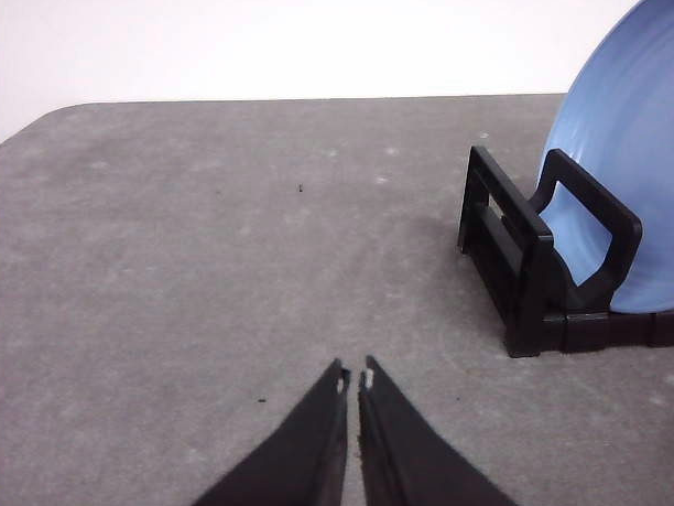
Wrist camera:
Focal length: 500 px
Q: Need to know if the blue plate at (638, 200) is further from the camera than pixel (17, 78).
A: No
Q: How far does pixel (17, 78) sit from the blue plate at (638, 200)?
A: About 30.3 inches.
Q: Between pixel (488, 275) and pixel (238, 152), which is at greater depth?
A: Pixel (238, 152) is the farther one.
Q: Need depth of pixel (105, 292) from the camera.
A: Approximately 13.6 inches.
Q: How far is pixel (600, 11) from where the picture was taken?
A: I'd say 25.2 inches.
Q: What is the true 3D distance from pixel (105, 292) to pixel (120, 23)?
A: Straight line: 18.6 inches.
